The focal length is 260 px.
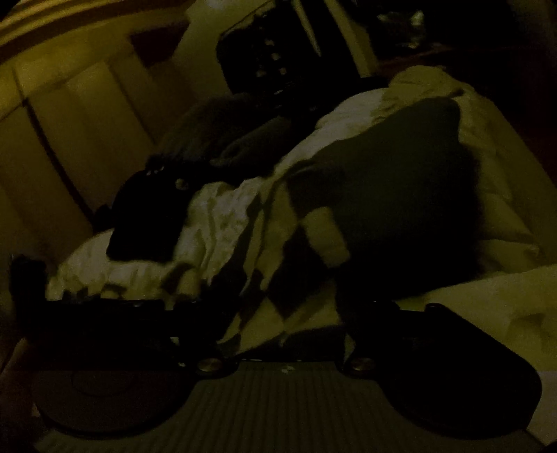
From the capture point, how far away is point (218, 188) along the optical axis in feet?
2.31

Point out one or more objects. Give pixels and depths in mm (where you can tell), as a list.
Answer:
- dark mass [146,220]: 558 mm
- sheet [223,216]: 613 mm
- checkered garment [279,265]

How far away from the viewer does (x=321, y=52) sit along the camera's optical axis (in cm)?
157.3

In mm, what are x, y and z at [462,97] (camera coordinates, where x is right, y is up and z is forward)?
(482, 360, 524)

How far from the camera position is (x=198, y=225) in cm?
58.4

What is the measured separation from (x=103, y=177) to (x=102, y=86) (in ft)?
2.46

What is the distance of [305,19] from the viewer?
4.758 feet

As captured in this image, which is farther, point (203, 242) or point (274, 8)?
point (274, 8)

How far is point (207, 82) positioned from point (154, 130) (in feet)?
3.41

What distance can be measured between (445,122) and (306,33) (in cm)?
185.2

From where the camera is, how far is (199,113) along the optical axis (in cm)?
78.9

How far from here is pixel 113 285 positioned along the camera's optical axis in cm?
43.8

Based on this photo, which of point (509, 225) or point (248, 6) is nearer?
point (509, 225)

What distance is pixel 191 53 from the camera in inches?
90.50

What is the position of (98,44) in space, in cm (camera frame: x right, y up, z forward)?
(-155.0, 153.6, 132.4)

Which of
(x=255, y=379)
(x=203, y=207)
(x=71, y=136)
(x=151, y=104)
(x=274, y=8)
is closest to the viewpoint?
(x=255, y=379)

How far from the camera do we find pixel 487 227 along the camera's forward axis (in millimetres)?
218

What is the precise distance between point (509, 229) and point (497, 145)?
368mm
